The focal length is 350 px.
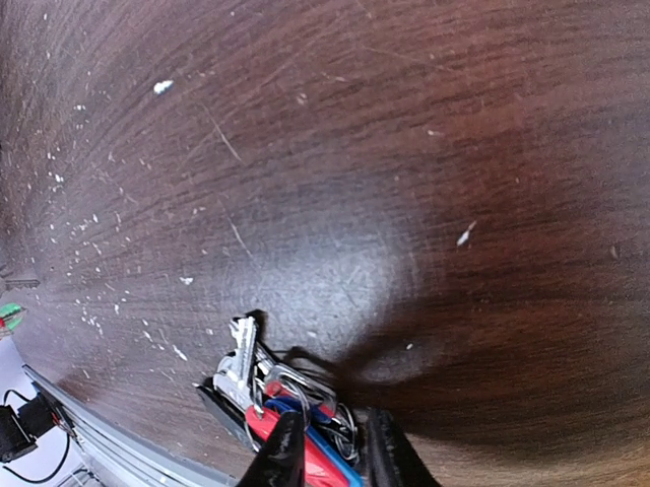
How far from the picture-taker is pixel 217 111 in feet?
0.275

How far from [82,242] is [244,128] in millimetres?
123

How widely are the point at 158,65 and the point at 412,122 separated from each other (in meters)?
0.078

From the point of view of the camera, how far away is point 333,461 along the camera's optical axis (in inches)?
3.82

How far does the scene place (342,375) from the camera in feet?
0.311

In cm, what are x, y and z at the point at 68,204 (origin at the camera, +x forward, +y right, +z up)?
(14.0, -13.2, 1.8)

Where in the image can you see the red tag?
[310,459]

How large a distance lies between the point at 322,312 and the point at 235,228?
0.033m

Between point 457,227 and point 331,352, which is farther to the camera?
point 331,352

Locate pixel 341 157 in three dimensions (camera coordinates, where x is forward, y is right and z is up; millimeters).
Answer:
(74, 3, 18)

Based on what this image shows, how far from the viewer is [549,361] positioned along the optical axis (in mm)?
67

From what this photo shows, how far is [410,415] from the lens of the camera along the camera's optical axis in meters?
0.089

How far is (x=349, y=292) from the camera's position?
84 millimetres

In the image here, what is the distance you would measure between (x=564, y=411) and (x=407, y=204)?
0.229 feet

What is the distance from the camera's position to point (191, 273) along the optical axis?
0.109 meters

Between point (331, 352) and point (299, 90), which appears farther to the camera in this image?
point (331, 352)

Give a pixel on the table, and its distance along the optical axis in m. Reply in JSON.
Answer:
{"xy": [406, 152], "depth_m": 0.068}

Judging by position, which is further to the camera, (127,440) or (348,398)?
(127,440)

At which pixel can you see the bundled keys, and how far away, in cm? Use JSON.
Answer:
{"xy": [266, 378], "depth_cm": 10.4}

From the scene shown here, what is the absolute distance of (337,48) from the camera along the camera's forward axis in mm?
66
